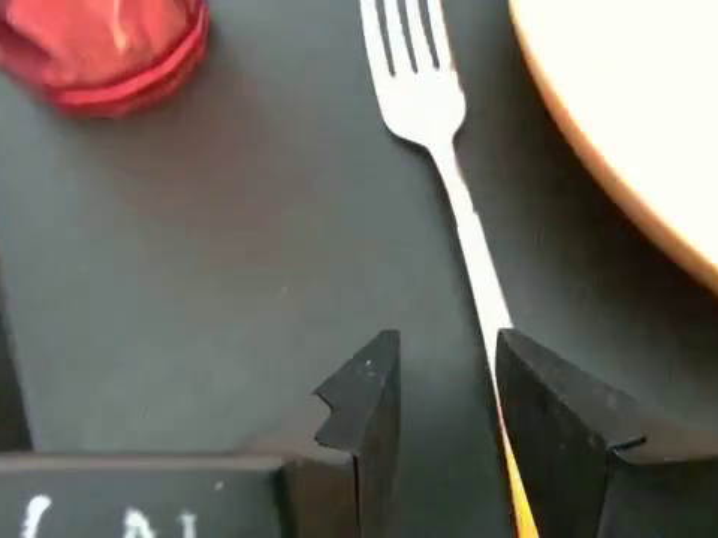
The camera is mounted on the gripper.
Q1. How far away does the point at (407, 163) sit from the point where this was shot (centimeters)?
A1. 14

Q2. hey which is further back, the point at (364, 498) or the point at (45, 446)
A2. point at (45, 446)

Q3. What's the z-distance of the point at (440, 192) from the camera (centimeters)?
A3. 14

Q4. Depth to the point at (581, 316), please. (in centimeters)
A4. 12

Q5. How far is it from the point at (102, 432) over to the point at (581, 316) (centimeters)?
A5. 13

